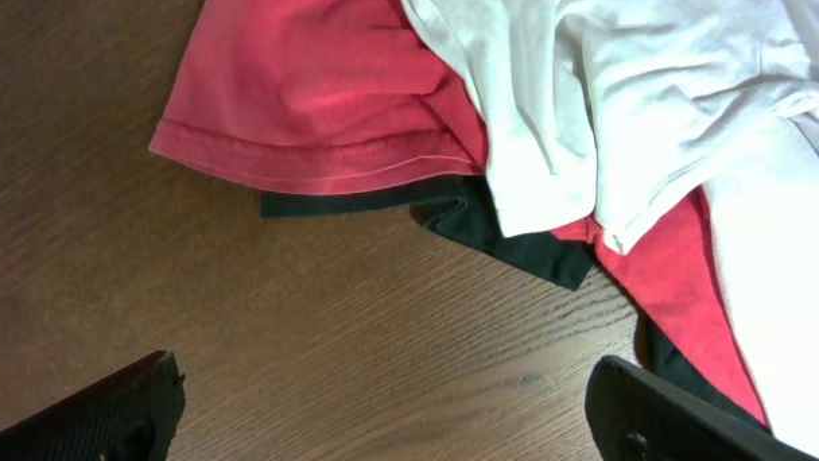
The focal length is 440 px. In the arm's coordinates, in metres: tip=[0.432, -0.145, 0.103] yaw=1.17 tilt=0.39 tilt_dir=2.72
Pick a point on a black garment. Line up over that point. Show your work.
Black garment: at (451, 200)
Going straight down, the gripper lands at: (383, 281)
Error right in the picture ≈ 0.030 m
Error up in the picture ≈ 0.040 m
Picture right, in the arm's axes = (cos(yaw), sin(yaw)) = (cos(1.17), sin(1.17)) = (0.390, 0.921)
Picture up, in the arm's axes = (-sin(yaw), cos(yaw)) = (-0.921, 0.390)
Move = error right * picture right + error up * picture up = 0.030 * (0.390, 0.921) + 0.040 * (-0.921, 0.390) = (-0.025, 0.043) m
Target = tip + move = (0.432, -0.145) + (-0.025, 0.043) = (0.407, -0.102) m
Distance to move = sqrt((-0.025)^2 + 0.043^2) = 0.050 m
Lined up already (within 0.02 m)? 0.050 >= 0.02, so no
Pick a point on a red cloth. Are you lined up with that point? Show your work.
Red cloth: at (321, 108)
Going straight down, the gripper lands at: (383, 281)
Error right in the picture ≈ -0.029 m
Error up in the picture ≈ 0.080 m
Picture right, in the arm's axes = (cos(yaw), sin(yaw)) = (cos(1.17), sin(1.17)) = (0.390, 0.921)
Picture up, in the arm's axes = (-sin(yaw), cos(yaw)) = (-0.921, 0.390)
Move = error right * picture right + error up * picture up = -0.029 * (0.390, 0.921) + 0.080 * (-0.921, 0.390) = (-0.085, 0.004) m
Target = tip + move = (0.432, -0.145) + (-0.085, 0.004) = (0.347, -0.141) m
Distance to move = sqrt((-0.085)^2 + 0.004^2) = 0.085 m
Lined up (within 0.02 m)? 0.085 >= 0.02, so no
